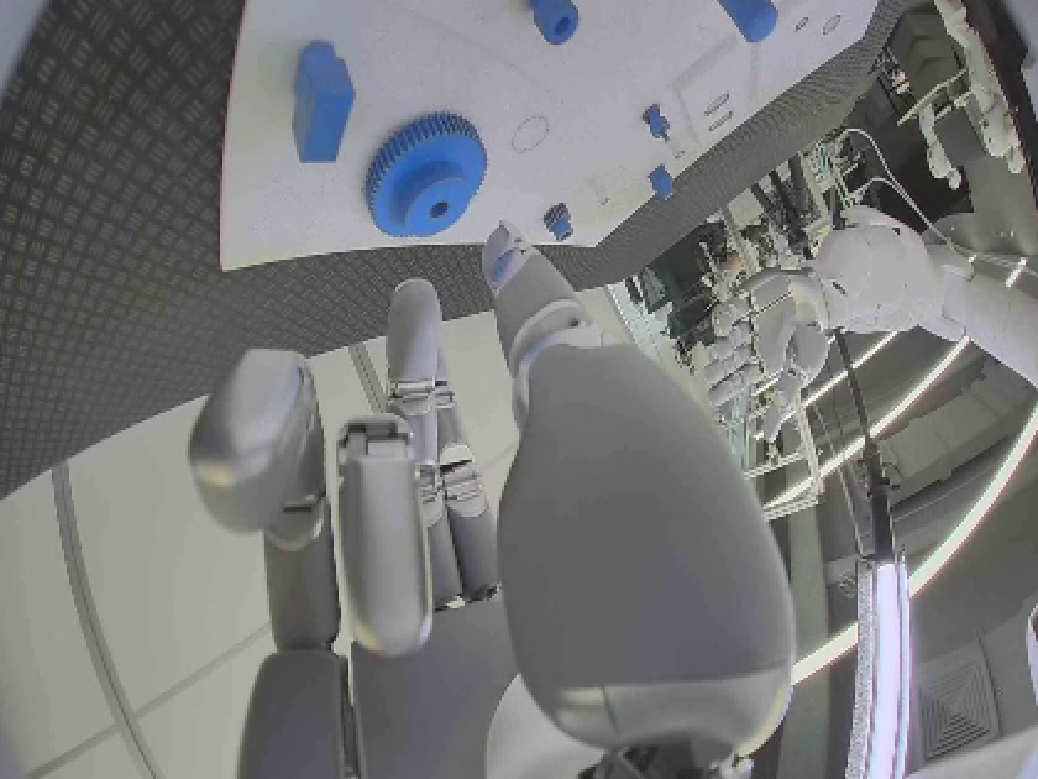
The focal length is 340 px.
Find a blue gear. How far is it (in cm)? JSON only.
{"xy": [433, 166], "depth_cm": 12.8}
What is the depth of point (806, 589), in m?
1.867
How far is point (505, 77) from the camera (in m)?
0.120
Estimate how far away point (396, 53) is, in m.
0.086
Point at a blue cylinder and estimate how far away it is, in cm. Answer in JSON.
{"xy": [557, 28], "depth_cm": 8.3}
